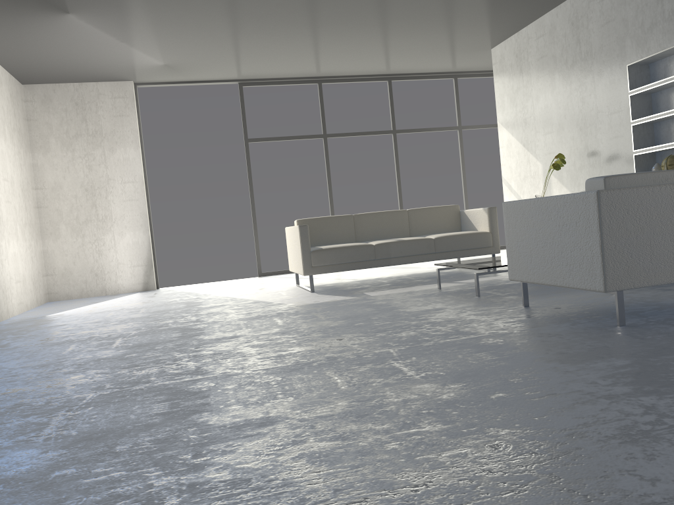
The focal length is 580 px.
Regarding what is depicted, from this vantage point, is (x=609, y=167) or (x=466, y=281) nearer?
(x=466, y=281)

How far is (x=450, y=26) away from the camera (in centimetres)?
605

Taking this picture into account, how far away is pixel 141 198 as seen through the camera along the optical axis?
6.96m

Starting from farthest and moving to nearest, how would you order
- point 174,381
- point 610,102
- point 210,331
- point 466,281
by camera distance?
point 610,102, point 466,281, point 210,331, point 174,381

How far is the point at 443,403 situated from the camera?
171 centimetres

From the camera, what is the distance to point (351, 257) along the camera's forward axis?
510cm

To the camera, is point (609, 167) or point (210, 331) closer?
point (210, 331)

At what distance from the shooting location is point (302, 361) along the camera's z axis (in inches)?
96.1

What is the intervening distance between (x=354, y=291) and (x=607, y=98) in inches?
113

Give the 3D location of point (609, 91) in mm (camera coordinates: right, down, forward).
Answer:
(2415, -1434, 5179)

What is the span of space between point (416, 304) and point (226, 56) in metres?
3.94

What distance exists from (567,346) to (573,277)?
0.54 meters

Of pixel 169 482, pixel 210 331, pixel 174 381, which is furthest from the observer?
pixel 210 331

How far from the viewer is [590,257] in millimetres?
2549

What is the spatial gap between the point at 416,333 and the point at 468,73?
20.1ft

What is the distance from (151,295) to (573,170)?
457cm

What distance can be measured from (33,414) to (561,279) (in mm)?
2290

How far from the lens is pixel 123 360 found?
2830 millimetres

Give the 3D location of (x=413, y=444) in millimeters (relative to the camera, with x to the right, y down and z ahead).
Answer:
(185, 468, 1420)

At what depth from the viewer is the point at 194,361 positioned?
2638mm

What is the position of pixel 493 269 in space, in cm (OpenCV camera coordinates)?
(147, 16, 546)

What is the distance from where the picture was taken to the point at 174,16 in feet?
16.6

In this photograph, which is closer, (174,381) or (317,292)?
(174,381)
